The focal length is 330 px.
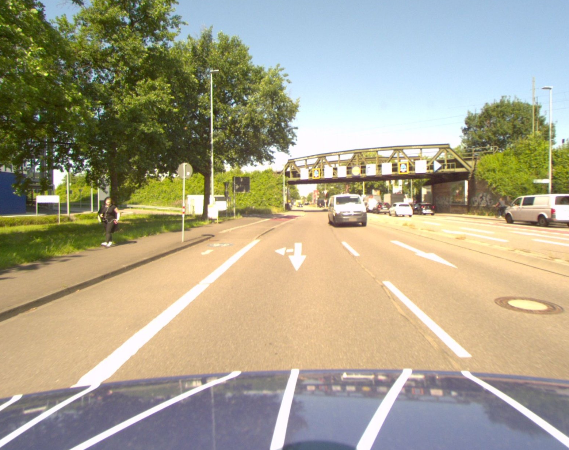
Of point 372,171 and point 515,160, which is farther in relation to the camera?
point 372,171

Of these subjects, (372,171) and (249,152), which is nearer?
(249,152)

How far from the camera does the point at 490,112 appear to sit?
158 ft

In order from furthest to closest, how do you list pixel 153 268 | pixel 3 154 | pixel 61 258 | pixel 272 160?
1. pixel 272 160
2. pixel 3 154
3. pixel 61 258
4. pixel 153 268

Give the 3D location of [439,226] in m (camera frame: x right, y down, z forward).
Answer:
(9.50, 0.08, 19.91)

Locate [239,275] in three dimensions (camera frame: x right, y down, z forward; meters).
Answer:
(-1.00, 1.13, 7.78)

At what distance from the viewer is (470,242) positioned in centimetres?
1207

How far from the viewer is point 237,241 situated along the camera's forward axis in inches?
572

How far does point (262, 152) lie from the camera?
29.0 meters

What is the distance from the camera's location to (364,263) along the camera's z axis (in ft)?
28.3

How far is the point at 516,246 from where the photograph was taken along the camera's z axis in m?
11.0

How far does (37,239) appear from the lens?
603 inches

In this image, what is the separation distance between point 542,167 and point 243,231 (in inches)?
1175

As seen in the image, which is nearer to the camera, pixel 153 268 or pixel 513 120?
pixel 153 268

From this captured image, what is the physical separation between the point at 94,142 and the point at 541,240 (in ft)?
63.7

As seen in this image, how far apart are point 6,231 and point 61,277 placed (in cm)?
1447

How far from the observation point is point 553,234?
51.7 feet

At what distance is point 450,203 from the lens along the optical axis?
41804mm

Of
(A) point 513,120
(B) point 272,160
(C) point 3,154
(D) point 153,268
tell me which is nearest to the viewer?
(D) point 153,268

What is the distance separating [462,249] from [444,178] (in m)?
42.0

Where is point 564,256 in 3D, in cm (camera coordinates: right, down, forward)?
(778, 86, 900)

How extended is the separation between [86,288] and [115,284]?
667mm

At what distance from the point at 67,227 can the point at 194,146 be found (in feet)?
36.3
